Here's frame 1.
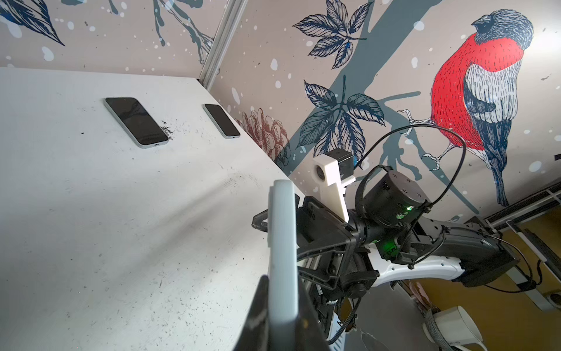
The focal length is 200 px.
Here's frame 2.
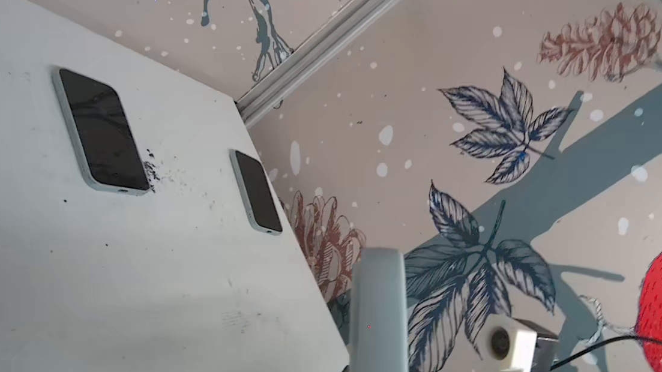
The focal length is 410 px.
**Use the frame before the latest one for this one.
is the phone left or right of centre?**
left

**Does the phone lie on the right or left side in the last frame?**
left

